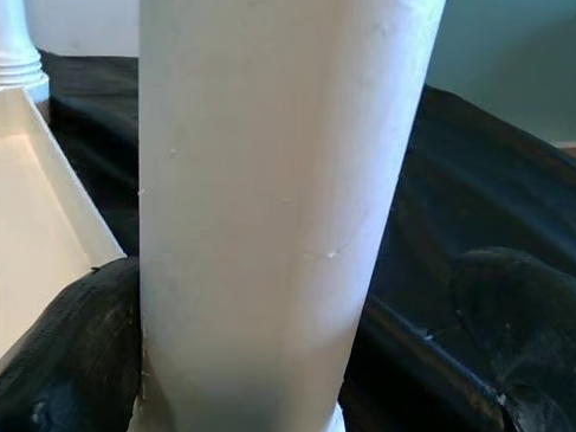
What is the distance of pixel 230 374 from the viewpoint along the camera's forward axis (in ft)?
0.242

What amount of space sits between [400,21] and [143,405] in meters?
0.075

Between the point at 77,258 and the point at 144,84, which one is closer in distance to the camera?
the point at 144,84

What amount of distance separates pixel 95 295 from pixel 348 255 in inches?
1.57

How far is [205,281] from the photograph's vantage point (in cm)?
6.8

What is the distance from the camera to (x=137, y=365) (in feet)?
0.259

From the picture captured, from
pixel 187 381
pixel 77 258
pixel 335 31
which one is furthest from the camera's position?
pixel 77 258

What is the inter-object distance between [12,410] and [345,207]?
4.8 centimetres

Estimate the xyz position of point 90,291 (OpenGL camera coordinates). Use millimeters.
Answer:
(-31, -12, -74)

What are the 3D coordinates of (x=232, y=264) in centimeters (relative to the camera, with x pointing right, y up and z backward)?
(-0.8, -0.7, -6.6)

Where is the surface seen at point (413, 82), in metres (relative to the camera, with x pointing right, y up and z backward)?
(0.016, 0.018, -0.063)

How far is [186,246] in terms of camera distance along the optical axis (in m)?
0.067

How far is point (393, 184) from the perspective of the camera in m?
0.073

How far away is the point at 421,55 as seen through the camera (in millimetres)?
62

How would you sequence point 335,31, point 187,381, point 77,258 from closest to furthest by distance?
point 335,31 → point 187,381 → point 77,258

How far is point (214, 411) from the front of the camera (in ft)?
0.254

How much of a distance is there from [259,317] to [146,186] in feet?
0.084

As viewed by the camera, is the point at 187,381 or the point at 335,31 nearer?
the point at 335,31

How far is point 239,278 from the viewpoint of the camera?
66mm

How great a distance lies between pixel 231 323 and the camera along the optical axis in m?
0.069

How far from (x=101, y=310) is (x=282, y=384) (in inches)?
1.20

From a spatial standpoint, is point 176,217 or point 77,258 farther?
point 77,258
